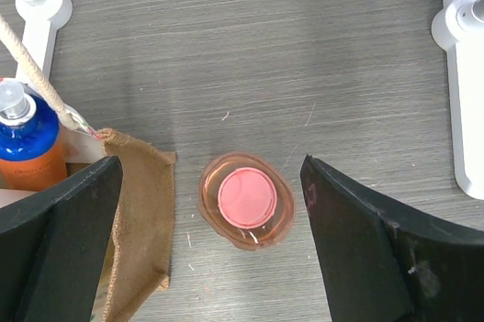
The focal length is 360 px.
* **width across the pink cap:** 3cm
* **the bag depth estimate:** 27cm
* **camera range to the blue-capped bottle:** 25cm
